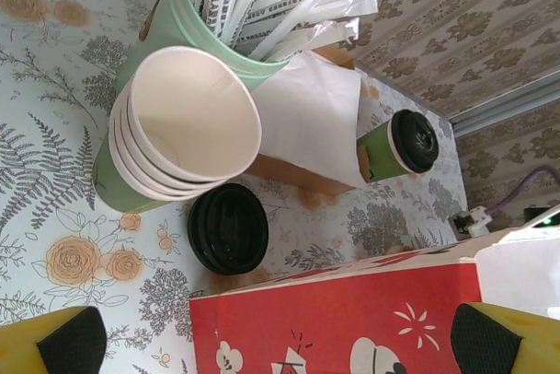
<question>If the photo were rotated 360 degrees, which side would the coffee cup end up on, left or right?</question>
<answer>Right.</answer>
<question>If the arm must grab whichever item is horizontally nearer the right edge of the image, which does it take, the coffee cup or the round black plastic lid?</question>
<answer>The coffee cup.</answer>
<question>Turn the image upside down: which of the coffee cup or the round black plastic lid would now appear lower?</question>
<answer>The coffee cup.</answer>
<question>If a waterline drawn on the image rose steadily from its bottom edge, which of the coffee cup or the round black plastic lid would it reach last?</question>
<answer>The coffee cup.</answer>
